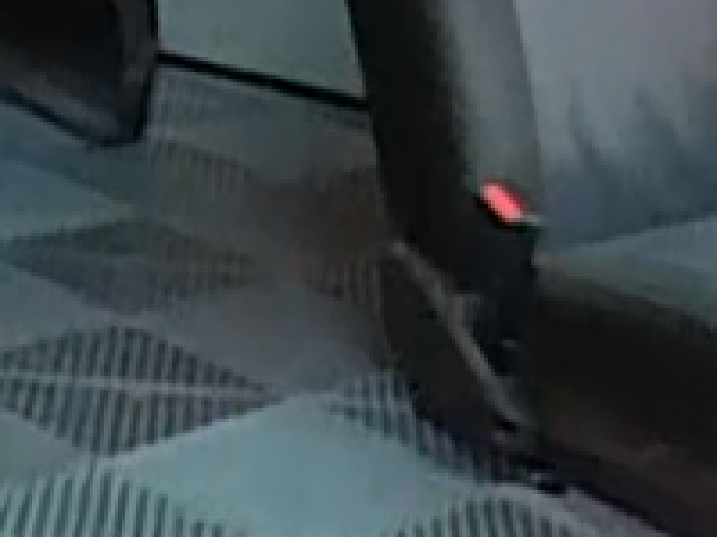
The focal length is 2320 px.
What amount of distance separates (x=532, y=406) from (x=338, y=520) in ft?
0.52

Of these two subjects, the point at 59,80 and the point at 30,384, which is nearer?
the point at 30,384

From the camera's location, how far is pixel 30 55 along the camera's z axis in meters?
2.23

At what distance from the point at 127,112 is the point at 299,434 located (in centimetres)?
67.2

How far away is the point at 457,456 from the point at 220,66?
0.83 metres

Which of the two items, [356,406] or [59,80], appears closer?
[356,406]

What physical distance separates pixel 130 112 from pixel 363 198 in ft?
0.96

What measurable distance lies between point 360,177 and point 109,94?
0.949ft

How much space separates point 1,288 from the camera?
1817 mm

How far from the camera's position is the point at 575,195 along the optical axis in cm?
166.2

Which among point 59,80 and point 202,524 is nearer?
point 202,524

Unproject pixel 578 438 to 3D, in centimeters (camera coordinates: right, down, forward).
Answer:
(14.6, 11.2, 153.1)

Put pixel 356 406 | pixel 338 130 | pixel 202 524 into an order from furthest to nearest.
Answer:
pixel 338 130
pixel 356 406
pixel 202 524

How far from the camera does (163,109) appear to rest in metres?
2.23

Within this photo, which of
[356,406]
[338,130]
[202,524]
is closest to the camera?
[202,524]

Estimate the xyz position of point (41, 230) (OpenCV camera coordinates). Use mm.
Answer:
(-265, -32, 1950)

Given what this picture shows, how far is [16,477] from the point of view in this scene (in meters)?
1.52

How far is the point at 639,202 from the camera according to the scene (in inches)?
66.42

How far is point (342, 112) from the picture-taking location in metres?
2.20

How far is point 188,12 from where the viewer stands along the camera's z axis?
235.5 cm

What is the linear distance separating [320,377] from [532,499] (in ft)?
0.77

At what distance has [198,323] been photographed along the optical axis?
180.9 cm

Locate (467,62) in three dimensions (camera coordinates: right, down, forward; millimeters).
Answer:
(74, -140, 1577)
